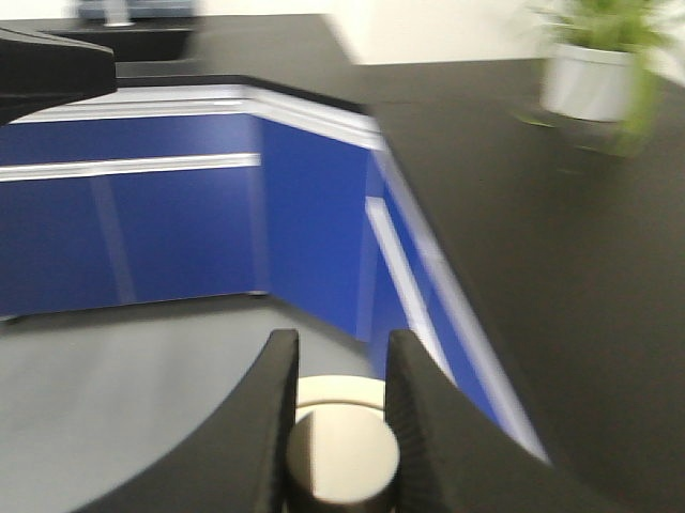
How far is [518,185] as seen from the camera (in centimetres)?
77.2

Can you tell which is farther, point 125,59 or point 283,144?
point 125,59

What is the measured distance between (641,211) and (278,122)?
2.549 ft

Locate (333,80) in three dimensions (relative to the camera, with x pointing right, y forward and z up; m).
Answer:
(-0.023, 1.222, 0.364)

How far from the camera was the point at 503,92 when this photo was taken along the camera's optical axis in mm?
1131

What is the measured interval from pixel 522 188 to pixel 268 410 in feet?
2.425

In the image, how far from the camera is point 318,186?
1241 millimetres

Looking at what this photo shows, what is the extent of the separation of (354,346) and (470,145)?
2.712ft

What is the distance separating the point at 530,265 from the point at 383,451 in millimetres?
557

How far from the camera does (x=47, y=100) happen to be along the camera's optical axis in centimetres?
25.7

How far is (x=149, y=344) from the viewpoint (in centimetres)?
153.7

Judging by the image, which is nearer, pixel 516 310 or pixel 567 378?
pixel 567 378

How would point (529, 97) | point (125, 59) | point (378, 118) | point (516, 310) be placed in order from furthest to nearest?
point (125, 59), point (529, 97), point (378, 118), point (516, 310)

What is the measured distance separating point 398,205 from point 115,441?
913 mm

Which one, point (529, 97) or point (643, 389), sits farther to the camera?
point (529, 97)

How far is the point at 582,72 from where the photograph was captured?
0.981 m

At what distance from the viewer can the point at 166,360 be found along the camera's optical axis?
1.485m

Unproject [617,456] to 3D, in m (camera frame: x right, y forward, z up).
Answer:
(0.206, 0.403, -0.165)

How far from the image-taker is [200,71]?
1238 millimetres

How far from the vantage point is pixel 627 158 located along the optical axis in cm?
84.0

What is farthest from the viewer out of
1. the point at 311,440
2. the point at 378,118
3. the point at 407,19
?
the point at 407,19

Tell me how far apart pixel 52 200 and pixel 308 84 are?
698 millimetres

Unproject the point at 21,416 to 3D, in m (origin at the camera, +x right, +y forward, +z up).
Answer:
(-0.809, 1.342, -0.449)
